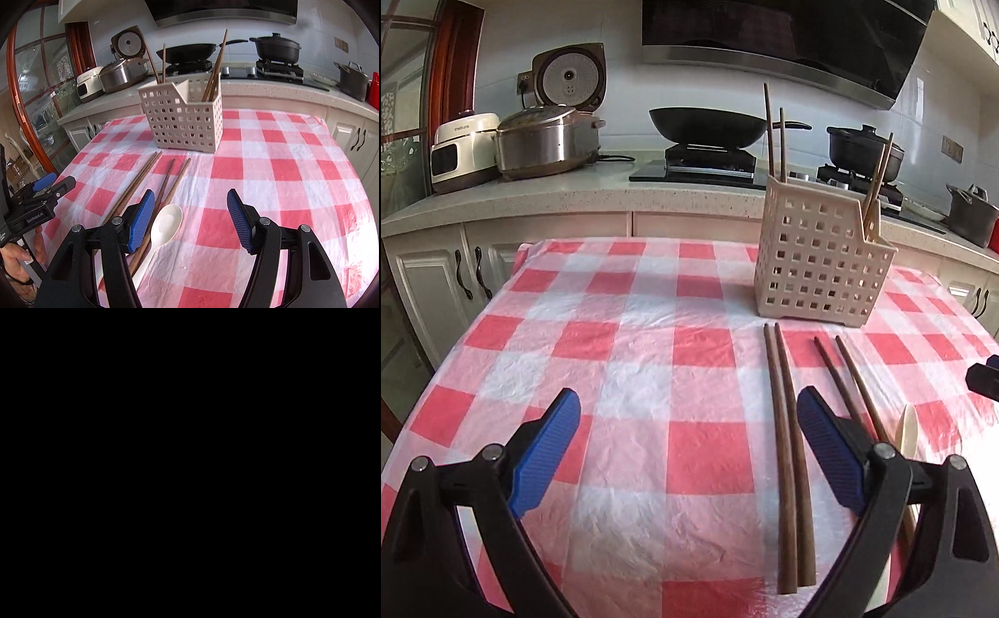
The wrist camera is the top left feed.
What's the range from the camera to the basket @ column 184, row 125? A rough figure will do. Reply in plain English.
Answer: In camera coordinates, the basket @ column 184, row 125 has a depth of 0.27 meters.
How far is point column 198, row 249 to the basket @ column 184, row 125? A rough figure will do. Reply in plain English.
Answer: Point column 198, row 249 and the basket @ column 184, row 125 are 0.21 meters apart.
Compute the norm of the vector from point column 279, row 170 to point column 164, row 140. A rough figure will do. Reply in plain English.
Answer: Between point column 279, row 170 and point column 164, row 140, the distance is 0.25 meters.
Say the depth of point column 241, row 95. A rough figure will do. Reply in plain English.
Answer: From the lens, point column 241, row 95 is about 0.42 meters away.
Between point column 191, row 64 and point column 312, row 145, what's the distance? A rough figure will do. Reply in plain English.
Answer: The distance from point column 191, row 64 to point column 312, row 145 is 0.60 meters.
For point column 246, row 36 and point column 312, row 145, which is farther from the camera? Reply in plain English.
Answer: Checking point column 246, row 36 against point column 312, row 145, the farther from the camera turns out to be point column 246, row 36.
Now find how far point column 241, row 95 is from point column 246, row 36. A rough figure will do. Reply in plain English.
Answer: The estimated distance from point column 241, row 95 to point column 246, row 36 is 0.67 meters.
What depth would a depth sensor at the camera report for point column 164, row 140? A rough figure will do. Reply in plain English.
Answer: Point column 164, row 140 lies at roughly 0.32 meters from the camera.
